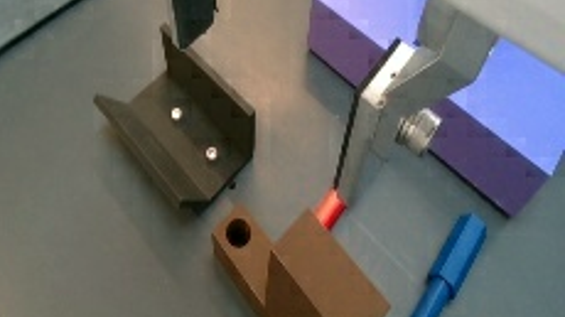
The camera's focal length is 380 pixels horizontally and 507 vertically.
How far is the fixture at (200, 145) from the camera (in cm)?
36.5
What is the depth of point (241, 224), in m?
0.30
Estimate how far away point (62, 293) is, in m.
0.30
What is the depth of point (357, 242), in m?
0.32
